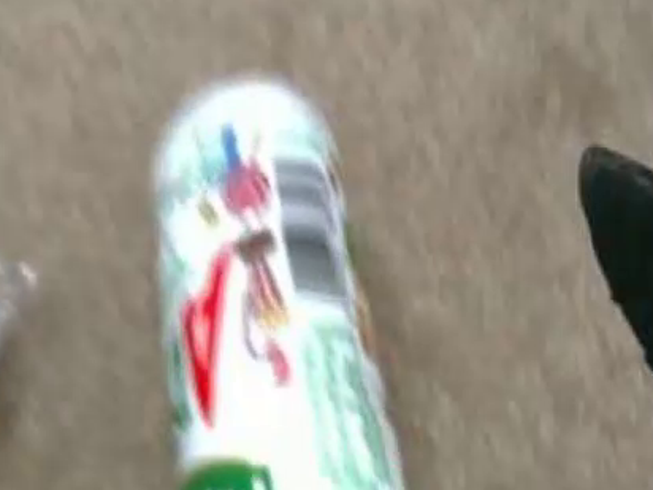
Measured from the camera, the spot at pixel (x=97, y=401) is 19.8 cm away.
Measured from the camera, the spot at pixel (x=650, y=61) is 29.4 cm away.
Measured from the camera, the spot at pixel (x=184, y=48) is 25.1 cm away.
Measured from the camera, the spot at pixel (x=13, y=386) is 19.5 cm away.
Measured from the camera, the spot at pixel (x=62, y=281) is 20.9 cm away.
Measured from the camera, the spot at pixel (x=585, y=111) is 27.8 cm away.
